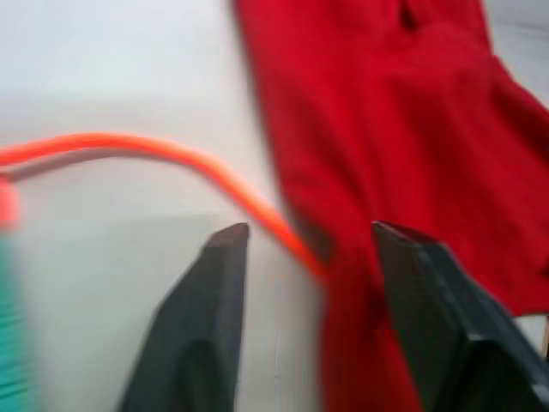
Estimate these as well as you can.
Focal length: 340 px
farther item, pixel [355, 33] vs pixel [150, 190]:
pixel [355, 33]
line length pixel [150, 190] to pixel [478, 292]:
98 mm
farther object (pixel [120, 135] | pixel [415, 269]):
pixel [120, 135]
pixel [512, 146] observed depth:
162 mm
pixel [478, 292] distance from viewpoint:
62 mm
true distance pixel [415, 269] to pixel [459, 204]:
82 mm
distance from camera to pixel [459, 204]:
136 mm
